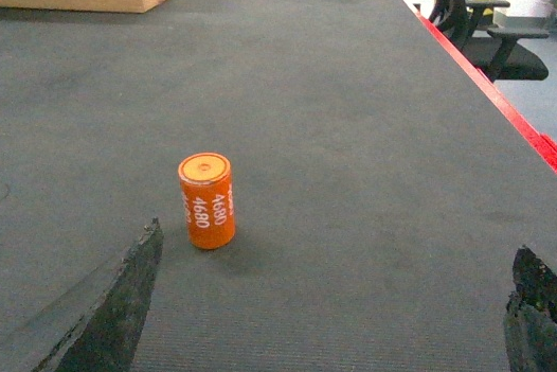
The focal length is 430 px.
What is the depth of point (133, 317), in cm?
8.5
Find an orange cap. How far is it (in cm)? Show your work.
Pixel: (207, 201)
Edges: (203, 152), (210, 250)
Size in the image = √((210 − 203)² + (250 − 152)²) = 98 px
Real size ≈ 9.2 cm
Depth = focal length × real size / size in the image = 430 × 9.2 / 98 = 40.4 cm
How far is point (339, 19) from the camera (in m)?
1.16
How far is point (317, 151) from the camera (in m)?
0.56
